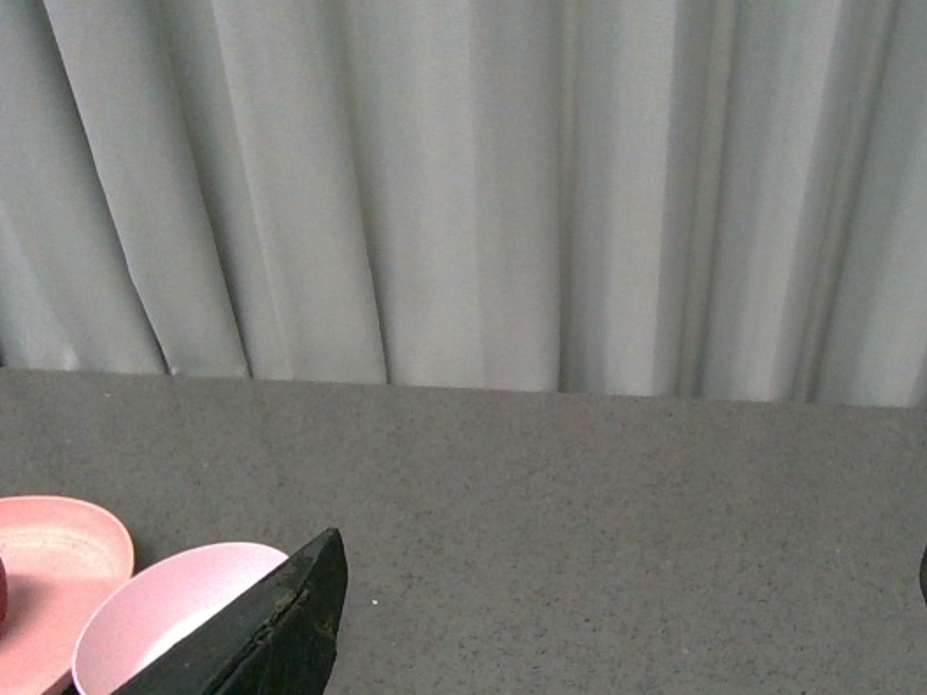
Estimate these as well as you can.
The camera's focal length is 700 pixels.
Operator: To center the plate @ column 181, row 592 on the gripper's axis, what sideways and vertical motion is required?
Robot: Left 9.7 inches and down 10.1 inches
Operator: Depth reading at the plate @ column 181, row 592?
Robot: About 17.0 inches
